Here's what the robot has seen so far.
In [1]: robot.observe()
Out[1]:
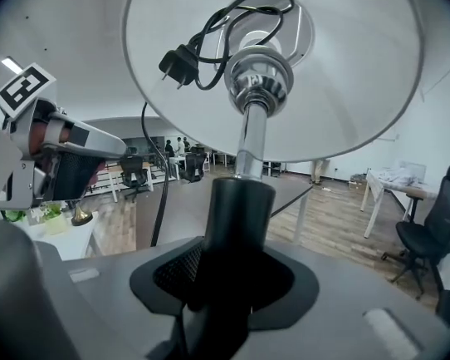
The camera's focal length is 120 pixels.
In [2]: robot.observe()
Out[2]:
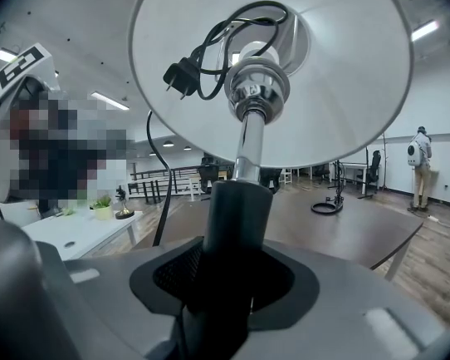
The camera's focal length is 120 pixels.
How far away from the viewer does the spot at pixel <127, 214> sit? around 0.6 metres
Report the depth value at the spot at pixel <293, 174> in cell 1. around 4.0 metres
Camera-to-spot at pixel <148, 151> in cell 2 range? around 4.3 metres
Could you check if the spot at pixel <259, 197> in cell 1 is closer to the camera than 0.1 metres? yes
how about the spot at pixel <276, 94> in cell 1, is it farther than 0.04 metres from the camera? yes
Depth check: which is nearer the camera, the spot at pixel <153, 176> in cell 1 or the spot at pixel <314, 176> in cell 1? the spot at pixel <314, 176> in cell 1
